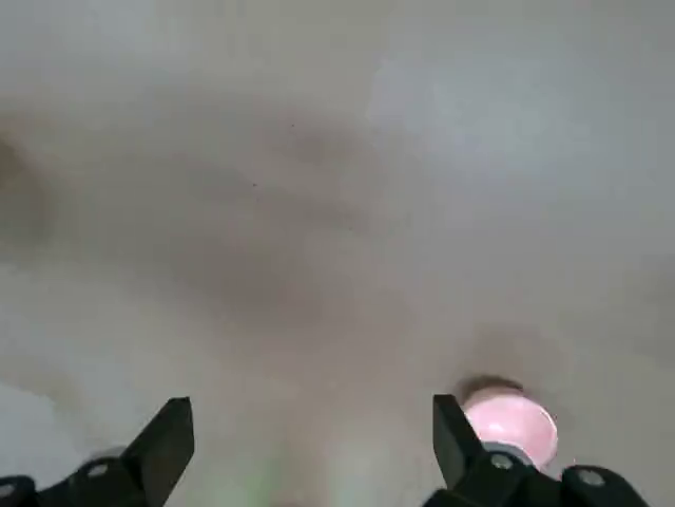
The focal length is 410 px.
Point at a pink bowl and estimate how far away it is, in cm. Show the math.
Location: (502, 416)
Edges: (468, 400), (556, 443)
Size in the image = √((556 − 468)² + (443 − 400)²) = 98 px
Real size ≈ 11.8 cm
Distance = focal length × real size / size in the image = 410 × 11.8 / 98 = 49.4 cm
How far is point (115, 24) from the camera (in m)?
0.48
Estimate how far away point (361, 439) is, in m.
0.61
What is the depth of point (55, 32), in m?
0.49
